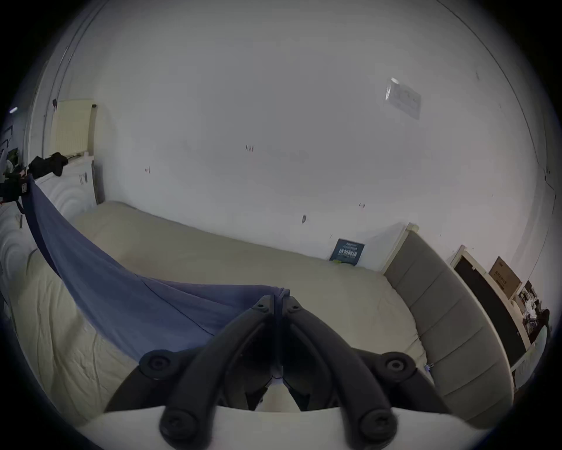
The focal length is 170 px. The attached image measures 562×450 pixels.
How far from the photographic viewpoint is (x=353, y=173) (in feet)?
2.364

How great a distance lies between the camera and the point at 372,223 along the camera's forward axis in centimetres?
82.2

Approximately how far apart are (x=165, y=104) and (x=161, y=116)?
0.226 ft

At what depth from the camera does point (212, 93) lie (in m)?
0.585

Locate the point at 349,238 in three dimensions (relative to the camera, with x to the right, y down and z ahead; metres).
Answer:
(0.378, 0.070, 0.869)

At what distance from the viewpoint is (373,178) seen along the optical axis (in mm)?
721

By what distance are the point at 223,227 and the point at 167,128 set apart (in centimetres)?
64.8

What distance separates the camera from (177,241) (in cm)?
70.6

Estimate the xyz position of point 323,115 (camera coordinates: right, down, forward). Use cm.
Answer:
(18.7, -48.6, 61.6)

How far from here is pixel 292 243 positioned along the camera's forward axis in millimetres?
899

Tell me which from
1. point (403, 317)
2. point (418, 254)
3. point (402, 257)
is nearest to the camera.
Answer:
point (403, 317)

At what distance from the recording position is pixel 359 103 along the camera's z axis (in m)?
0.571

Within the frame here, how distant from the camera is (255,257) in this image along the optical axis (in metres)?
0.765

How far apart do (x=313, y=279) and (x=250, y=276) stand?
28.0 cm

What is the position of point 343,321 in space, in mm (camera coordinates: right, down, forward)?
(231, 355, 521)

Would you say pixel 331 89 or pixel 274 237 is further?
pixel 274 237

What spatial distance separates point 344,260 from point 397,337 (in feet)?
1.772

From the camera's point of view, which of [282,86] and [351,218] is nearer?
[282,86]

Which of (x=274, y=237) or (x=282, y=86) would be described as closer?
(x=282, y=86)

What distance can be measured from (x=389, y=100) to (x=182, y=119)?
103.5 cm

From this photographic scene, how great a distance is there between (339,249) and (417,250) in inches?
17.09

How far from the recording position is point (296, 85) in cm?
56.2

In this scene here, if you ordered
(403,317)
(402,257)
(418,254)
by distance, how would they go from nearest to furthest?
(403,317) → (418,254) → (402,257)
